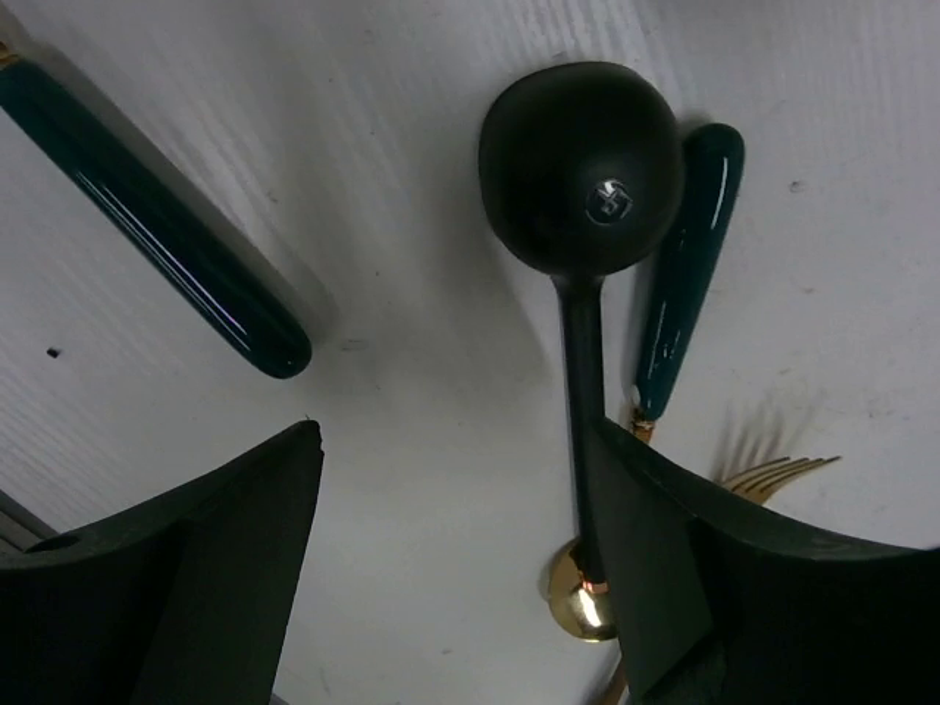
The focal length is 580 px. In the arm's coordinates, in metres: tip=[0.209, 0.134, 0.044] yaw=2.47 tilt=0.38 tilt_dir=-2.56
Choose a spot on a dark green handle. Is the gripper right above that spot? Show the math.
Dark green handle: pixel (713, 147)
Where the gripper would land: (445, 388)
Offset right in the picture ≈ 0.062 m
Offset up in the picture ≈ 0.067 m
Picture right, in the arm's axes = (cos(yaw), sin(yaw)) = (cos(2.47), sin(2.47)) = (-0.783, 0.622)
Picture up, in the arm's axes = (-sin(yaw), cos(yaw)) = (-0.622, -0.783)
Move = offset right × picture right + offset up × picture up = 0.062 × (-0.783, 0.622) + 0.067 × (-0.622, -0.783) = (-0.090, -0.014) m
Goal = tip + move = (0.209, 0.134) + (-0.090, -0.014) = (0.119, 0.120) m
Length of the move = √((-0.090)² + (-0.014)²) = 0.091 m
Lined up (within 0.02 m)? 0.091 ≥ 0.02, so no
